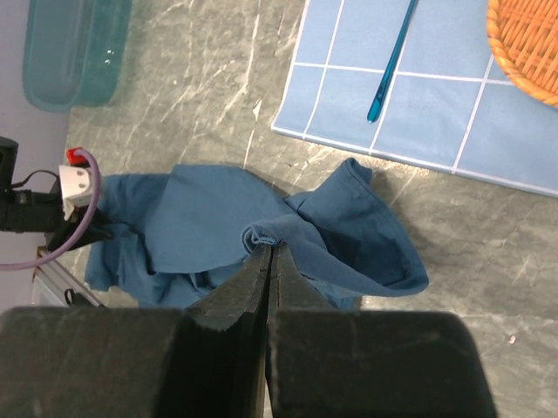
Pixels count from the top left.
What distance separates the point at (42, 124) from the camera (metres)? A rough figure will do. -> About 0.72 m.
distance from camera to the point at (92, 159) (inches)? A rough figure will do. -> About 17 in.
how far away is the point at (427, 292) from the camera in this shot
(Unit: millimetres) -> About 328 mm.
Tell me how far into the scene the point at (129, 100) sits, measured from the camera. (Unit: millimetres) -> About 601 mm.
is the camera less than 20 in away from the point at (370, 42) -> Yes.
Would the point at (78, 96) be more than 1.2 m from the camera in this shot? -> No.
